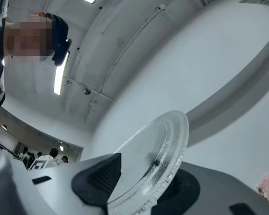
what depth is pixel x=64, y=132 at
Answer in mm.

2224 millimeters

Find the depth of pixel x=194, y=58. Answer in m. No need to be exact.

0.59 meters

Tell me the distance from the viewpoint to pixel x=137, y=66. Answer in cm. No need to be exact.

176 centimeters

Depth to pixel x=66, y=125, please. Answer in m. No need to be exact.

2.39 meters

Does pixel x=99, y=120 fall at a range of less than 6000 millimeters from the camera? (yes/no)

yes

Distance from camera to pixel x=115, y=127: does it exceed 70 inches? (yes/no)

no

